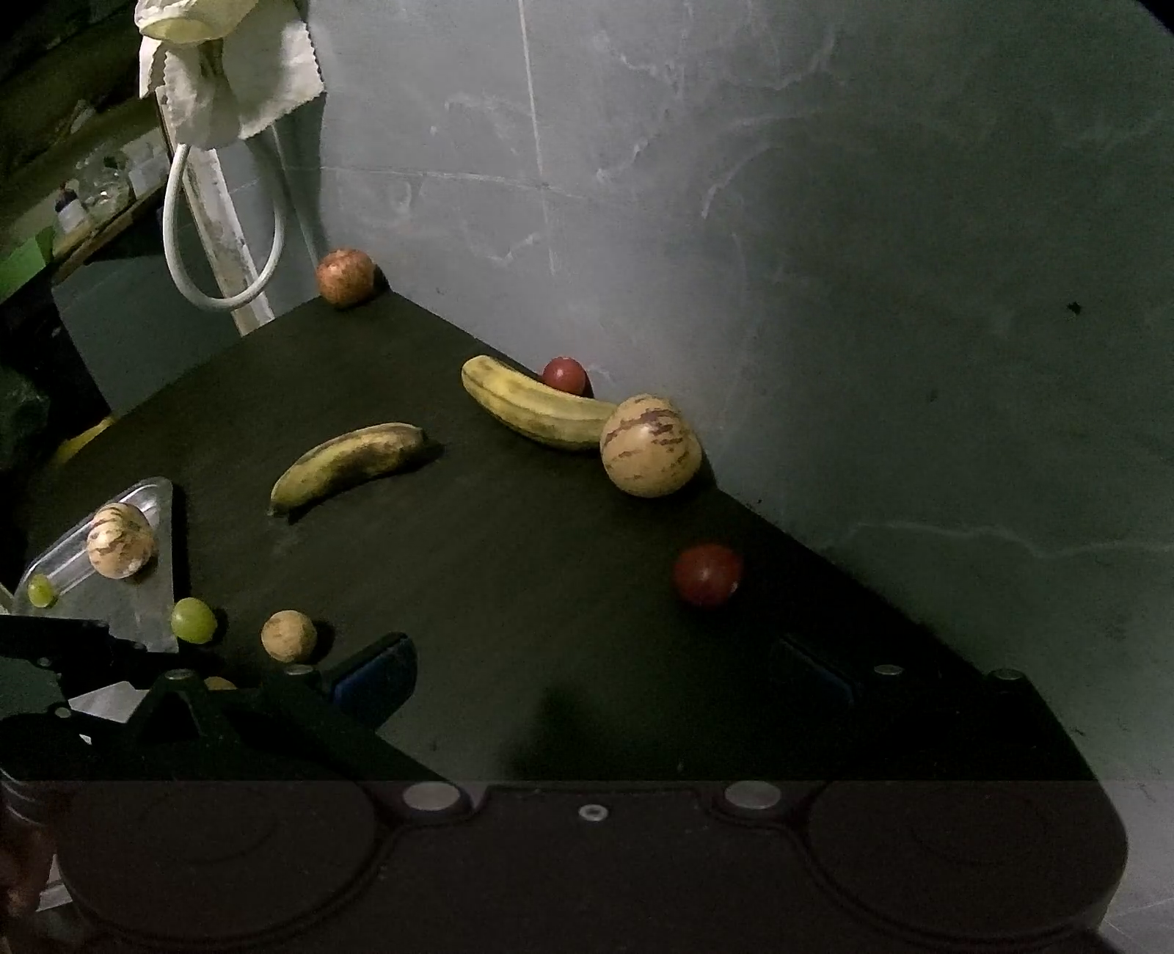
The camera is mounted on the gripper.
### If I want to set a napkin beside the red fruit near x=706, y=573 on the side facing the white hose near x=224, y=302, which side of the red fruit near x=706, y=573 is that in the image, right or left?
left

### If the red fruit near x=706, y=573 is tapped gently on its right side as the camera sees it, so it shifts a bit, are the white hose near x=224, y=302 and the red fruit near x=706, y=573 closer together or further apart afterwards?
closer together

### If the photo is cropped starting at the upper edge, would the red fruit near x=706, y=573 be removed before the white hose near x=224, y=302?
no

